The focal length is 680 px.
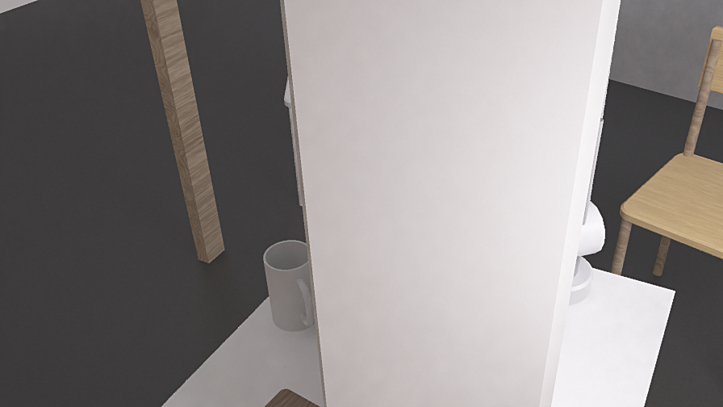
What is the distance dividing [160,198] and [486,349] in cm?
238.3

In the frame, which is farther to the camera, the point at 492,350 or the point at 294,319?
the point at 294,319

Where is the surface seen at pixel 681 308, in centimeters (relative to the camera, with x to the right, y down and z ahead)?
(101.3, 33.3, 215.9)

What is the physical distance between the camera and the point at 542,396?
2.273 ft

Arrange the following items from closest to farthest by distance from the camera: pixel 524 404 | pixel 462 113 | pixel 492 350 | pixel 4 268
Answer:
1. pixel 462 113
2. pixel 492 350
3. pixel 524 404
4. pixel 4 268

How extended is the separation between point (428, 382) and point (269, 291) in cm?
35.5

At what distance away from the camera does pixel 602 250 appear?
2.418m

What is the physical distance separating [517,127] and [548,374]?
0.285 meters

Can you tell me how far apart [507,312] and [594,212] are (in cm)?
40.6

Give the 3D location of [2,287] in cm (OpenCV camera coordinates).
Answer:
(-125.7, 29.3, 238.8)

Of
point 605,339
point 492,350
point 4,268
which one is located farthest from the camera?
point 4,268

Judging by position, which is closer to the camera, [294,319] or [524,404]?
[524,404]

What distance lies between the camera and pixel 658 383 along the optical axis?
6.289 feet

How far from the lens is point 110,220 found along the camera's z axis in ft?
8.865

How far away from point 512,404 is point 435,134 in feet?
1.058

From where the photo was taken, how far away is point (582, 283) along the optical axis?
3.259ft

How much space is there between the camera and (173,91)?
2.074m

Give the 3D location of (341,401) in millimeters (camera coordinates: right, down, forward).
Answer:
(-20, 200, 688)

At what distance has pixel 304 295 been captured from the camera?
3.009 ft

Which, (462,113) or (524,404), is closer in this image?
(462,113)

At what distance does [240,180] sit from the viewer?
114.78 inches

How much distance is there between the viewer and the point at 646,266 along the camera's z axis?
233.5 centimetres

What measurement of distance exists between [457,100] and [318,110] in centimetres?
10.3
